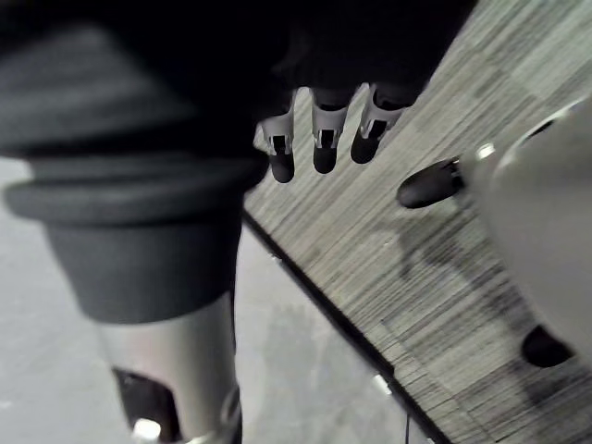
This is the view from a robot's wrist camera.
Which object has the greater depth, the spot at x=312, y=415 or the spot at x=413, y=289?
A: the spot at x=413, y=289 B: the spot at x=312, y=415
A
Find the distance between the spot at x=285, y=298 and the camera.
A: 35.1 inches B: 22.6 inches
B
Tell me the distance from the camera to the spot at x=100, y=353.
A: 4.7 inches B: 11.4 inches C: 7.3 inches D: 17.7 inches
B
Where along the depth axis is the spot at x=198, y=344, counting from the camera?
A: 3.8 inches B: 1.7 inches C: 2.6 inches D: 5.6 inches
C
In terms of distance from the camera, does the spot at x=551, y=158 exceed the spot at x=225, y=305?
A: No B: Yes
B
